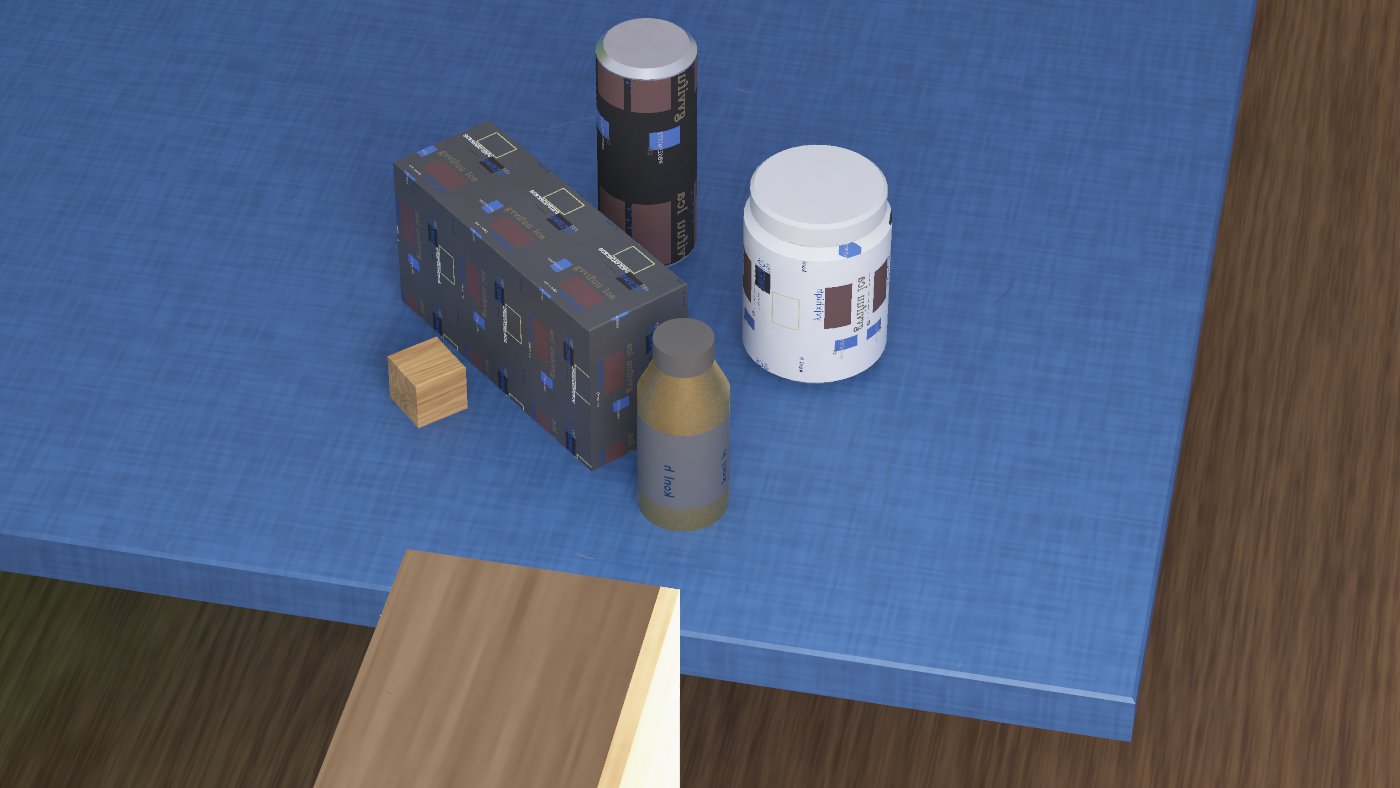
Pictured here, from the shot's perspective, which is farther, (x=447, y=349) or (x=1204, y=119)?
(x=1204, y=119)

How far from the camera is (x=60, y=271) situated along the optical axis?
2.05 m

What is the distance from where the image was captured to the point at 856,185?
1932 mm

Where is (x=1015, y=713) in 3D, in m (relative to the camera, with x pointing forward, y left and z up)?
(1.826, -0.152, -0.154)

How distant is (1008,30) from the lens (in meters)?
2.22

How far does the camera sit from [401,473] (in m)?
1.92

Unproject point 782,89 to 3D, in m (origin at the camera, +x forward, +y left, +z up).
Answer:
(2.173, -0.047, 0.174)

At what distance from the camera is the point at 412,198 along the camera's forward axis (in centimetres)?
196.5

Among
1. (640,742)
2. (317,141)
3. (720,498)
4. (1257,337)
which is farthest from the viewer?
(1257,337)

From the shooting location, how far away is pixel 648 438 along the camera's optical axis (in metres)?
1.86

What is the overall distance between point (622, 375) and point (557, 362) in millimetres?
34

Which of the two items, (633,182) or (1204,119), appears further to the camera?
(1204,119)

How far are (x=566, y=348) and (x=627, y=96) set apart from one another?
0.511ft

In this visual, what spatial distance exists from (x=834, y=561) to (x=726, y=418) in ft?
0.29

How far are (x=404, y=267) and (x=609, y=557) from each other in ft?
0.74

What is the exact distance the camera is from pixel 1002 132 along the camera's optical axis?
214.3cm

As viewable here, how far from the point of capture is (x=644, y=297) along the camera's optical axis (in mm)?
1883
